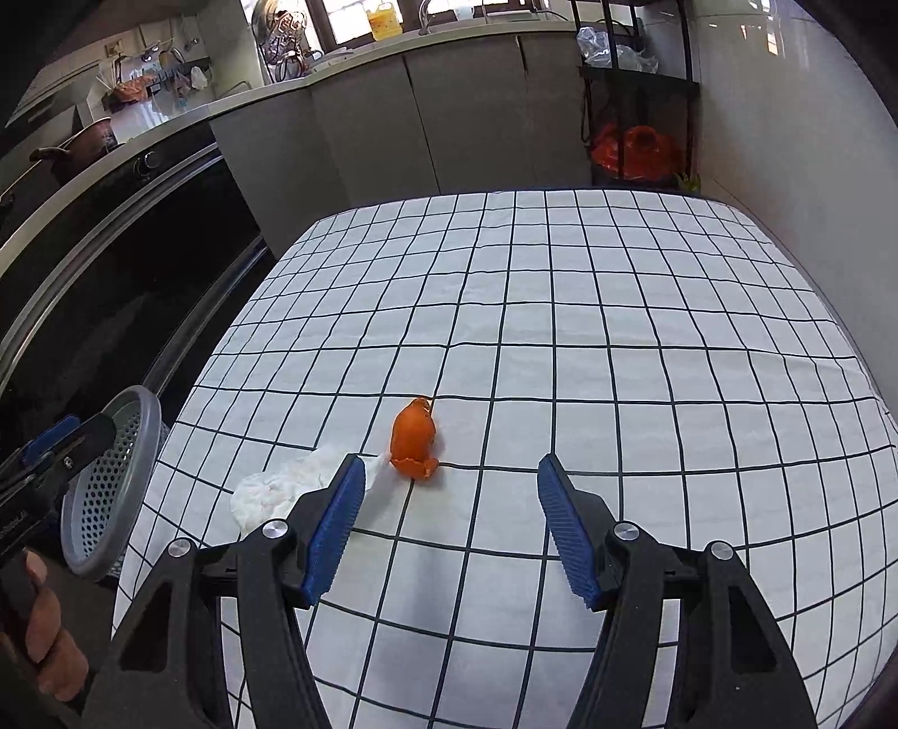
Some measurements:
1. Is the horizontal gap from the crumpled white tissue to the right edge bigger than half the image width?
Yes.
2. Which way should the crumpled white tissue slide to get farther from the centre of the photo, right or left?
Left.
